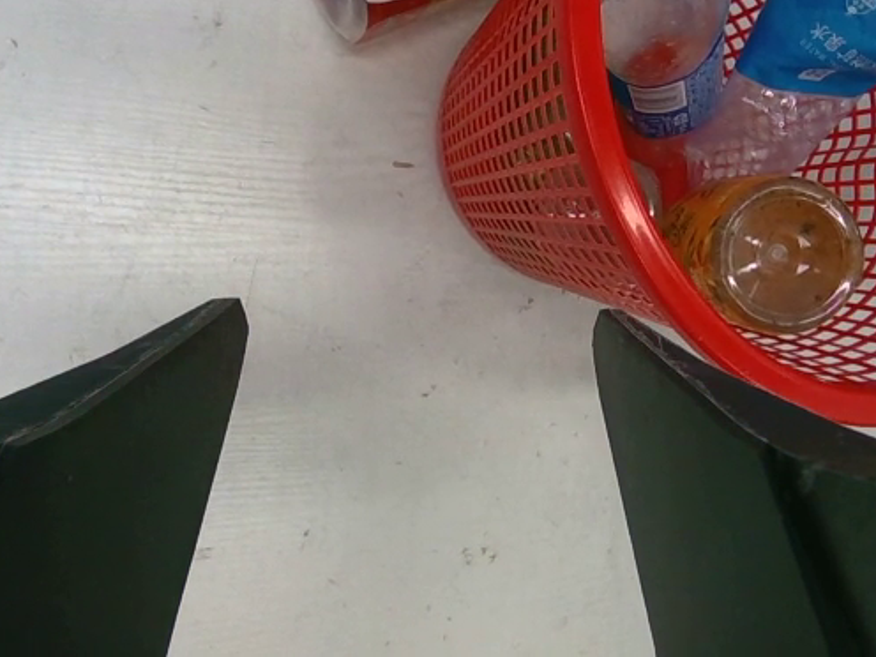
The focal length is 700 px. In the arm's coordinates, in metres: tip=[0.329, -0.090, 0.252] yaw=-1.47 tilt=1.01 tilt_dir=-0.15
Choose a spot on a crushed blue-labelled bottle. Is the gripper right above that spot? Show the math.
Crushed blue-labelled bottle: at (850, 4)
Spot straight below the gripper: (272, 301)
Error right in the picture ≈ 0.206 m
Error up in the picture ≈ 0.126 m
Picture right, in the arm's axes = (cos(yaw), sin(yaw)) = (cos(-1.47), sin(-1.47)) = (0.101, -0.995)
Picture up, in the arm's axes = (-sin(yaw), cos(yaw)) = (0.995, 0.101)
Move = error right × picture right + error up × picture up = 0.206 × (0.101, -0.995) + 0.126 × (0.995, 0.101) = (0.146, -0.192) m
Target = tip + move = (0.329, -0.090) + (0.146, -0.192) = (0.475, -0.282) m
Distance to move = √(0.146² + (-0.192)²) = 0.241 m
Lined up (within 0.02 m)? 0.241 ≥ 0.02, so no
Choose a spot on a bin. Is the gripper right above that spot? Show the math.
Bin: at (530, 145)
Spot straight below the gripper: (272, 301)
Error right in the picture ≈ 0.072 m
Error up in the picture ≈ 0.060 m
Picture right, in the arm's axes = (cos(yaw), sin(yaw)) = (cos(-1.47), sin(-1.47)) = (0.101, -0.995)
Picture up, in the arm's axes = (-sin(yaw), cos(yaw)) = (0.995, 0.101)
Move = error right × picture right + error up × picture up = 0.072 × (0.101, -0.995) + 0.060 × (0.995, 0.101) = (0.067, -0.066) m
Target = tip + move = (0.329, -0.090) + (0.067, -0.066) = (0.396, -0.156) m
Distance to move = √(0.067² + (-0.066)²) = 0.094 m
Lined up (within 0.02 m)? 0.094 ≥ 0.02, so no
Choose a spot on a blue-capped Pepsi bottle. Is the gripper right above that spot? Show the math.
Blue-capped Pepsi bottle: at (664, 4)
Spot straight below the gripper: (272, 301)
Error right in the picture ≈ 0.118 m
Error up in the picture ≈ 0.114 m
Picture right, in the arm's axes = (cos(yaw), sin(yaw)) = (cos(-1.47), sin(-1.47)) = (0.101, -0.995)
Picture up, in the arm's axes = (-sin(yaw), cos(yaw)) = (0.995, 0.101)
Move = error right × picture right + error up × picture up = 0.118 × (0.101, -0.995) + 0.114 × (0.995, 0.101) = (0.125, -0.106) m
Target = tip + move = (0.329, -0.090) + (0.125, -0.106) = (0.454, -0.196) m
Distance to move = √(0.125² + (-0.106)²) = 0.164 m
Lined up (within 0.02 m)? 0.164 ≥ 0.02, so no
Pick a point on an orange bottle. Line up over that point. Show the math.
Orange bottle: at (770, 249)
Spot straight below the gripper: (272, 301)
Error right in the picture ≈ 0.167 m
Error up in the picture ≈ 0.024 m
Picture right, in the arm's axes = (cos(yaw), sin(yaw)) = (cos(-1.47), sin(-1.47)) = (0.101, -0.995)
Picture up, in the arm's axes = (-sin(yaw), cos(yaw)) = (0.995, 0.101)
Move = error right × picture right + error up × picture up = 0.167 × (0.101, -0.995) + 0.024 × (0.995, 0.101) = (0.041, -0.164) m
Target = tip + move = (0.329, -0.090) + (0.041, -0.164) = (0.370, -0.254) m
Distance to move = √(0.041² + (-0.164)²) = 0.169 m
Already lined up (within 0.02 m)? 0.169 ≥ 0.02, so no
